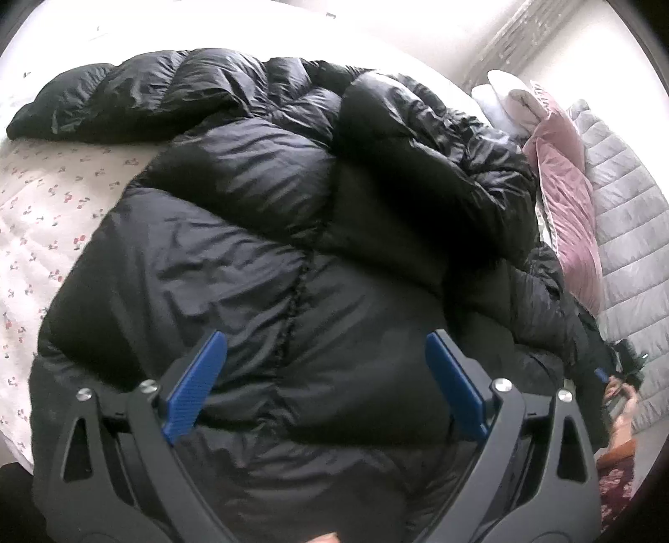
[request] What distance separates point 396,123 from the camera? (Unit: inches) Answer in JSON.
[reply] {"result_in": 7.4}
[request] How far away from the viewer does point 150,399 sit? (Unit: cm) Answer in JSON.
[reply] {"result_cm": 5.9}
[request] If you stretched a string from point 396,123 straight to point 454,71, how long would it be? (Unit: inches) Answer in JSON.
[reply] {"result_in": 92.0}
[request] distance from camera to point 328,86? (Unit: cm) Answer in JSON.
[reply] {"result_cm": 29.7}
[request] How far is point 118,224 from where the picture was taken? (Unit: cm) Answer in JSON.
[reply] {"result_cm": 12.1}
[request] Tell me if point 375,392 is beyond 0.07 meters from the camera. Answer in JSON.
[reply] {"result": true}
